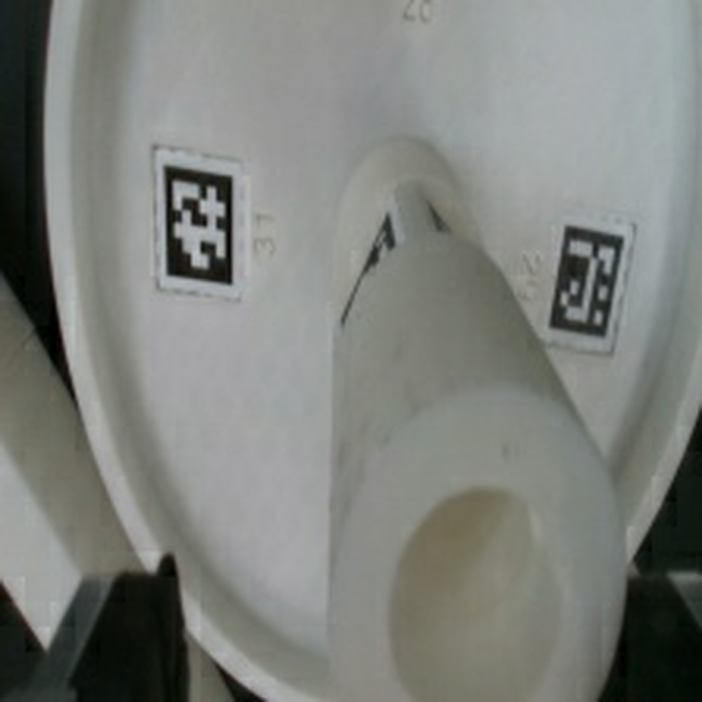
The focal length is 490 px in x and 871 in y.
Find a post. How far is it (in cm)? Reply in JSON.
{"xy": [471, 471], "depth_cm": 6.8}
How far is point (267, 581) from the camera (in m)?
0.183
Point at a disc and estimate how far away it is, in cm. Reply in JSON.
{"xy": [283, 377], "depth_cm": 16.5}
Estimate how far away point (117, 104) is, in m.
0.142
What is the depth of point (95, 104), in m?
0.140
